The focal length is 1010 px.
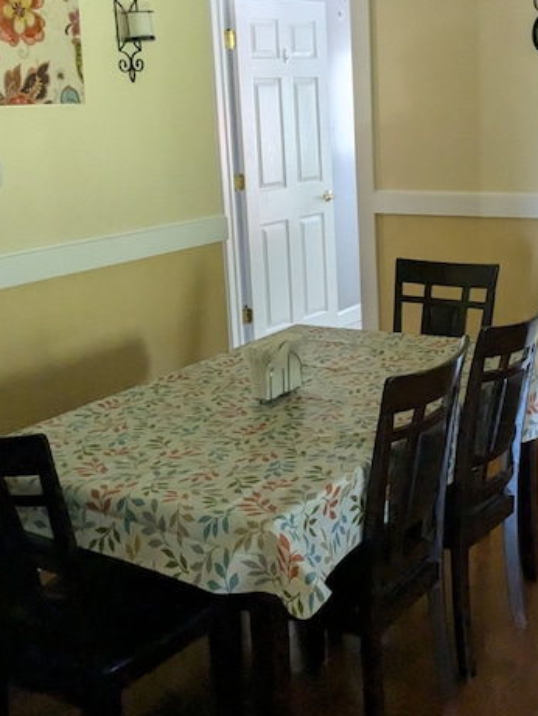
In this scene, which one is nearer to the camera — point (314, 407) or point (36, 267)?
point (314, 407)

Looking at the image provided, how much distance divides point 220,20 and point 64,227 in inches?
76.8

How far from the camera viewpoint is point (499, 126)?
4.14m

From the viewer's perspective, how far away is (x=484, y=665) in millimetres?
2618

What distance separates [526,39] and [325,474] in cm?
266

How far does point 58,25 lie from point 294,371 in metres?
1.46

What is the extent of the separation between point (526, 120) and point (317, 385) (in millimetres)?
2020

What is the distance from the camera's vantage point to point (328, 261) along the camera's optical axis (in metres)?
5.68

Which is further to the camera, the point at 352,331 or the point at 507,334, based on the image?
the point at 352,331

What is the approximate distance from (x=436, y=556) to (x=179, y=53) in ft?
7.17

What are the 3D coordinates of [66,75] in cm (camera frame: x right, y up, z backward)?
(-65, 91, -323)

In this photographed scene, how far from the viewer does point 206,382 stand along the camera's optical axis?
8.92ft

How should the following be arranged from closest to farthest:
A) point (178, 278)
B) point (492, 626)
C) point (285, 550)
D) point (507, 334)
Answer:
point (285, 550), point (507, 334), point (492, 626), point (178, 278)

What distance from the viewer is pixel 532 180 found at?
4.11m

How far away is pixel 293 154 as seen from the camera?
529cm

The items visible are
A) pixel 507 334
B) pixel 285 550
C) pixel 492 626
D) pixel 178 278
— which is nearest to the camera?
pixel 285 550

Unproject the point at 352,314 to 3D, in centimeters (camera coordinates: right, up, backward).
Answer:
(51, 27, -608)

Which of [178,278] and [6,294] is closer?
[6,294]

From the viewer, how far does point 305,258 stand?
5476 millimetres

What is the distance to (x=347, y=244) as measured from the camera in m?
6.16

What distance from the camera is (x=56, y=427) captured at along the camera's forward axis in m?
2.41

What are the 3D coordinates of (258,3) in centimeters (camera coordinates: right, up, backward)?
(-5, 176, -492)

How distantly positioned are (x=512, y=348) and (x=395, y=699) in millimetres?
909
